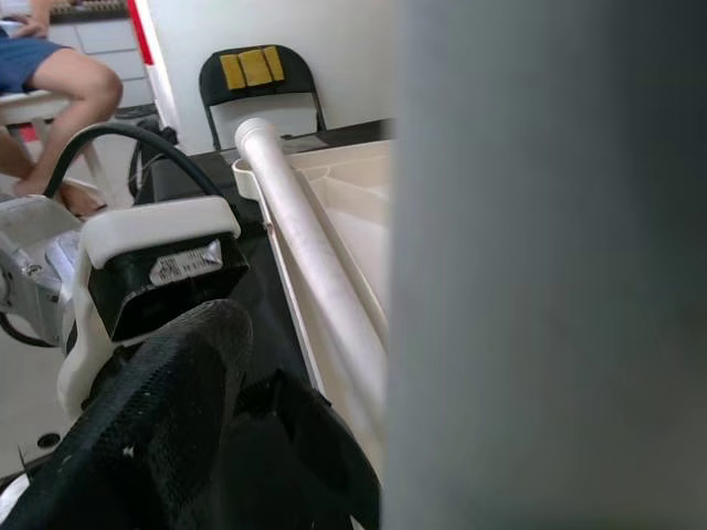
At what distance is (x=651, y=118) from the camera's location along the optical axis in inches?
2.65

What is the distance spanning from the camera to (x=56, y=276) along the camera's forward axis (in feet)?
0.672

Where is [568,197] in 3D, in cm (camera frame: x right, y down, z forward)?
(3.3, -1.0, 6.9)

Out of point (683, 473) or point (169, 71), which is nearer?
point (683, 473)

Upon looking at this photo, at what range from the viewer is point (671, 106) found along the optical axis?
0.067 meters

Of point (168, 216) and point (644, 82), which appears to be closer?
point (644, 82)

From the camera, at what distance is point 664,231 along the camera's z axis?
0.067 m

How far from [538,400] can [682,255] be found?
3.4cm

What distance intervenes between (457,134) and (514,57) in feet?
0.048

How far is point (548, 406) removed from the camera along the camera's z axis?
0.270ft

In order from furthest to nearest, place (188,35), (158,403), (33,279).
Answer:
(188,35)
(33,279)
(158,403)

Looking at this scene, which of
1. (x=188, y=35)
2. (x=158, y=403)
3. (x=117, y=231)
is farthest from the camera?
(x=188, y=35)

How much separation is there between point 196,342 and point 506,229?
0.180ft

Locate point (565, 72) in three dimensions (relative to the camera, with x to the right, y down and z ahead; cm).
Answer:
(3.3, -2.9, 6.9)

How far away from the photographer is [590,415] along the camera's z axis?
8.2 centimetres

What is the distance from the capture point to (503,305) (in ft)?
0.274

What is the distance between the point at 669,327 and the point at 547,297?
0.020m

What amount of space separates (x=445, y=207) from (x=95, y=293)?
9.5 centimetres

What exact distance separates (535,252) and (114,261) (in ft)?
0.310

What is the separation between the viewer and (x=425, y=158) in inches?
3.17

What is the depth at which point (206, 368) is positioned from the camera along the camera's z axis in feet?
0.239

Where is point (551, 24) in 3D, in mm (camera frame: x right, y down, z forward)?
(31, -37, 71)

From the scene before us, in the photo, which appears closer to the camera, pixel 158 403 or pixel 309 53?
pixel 158 403
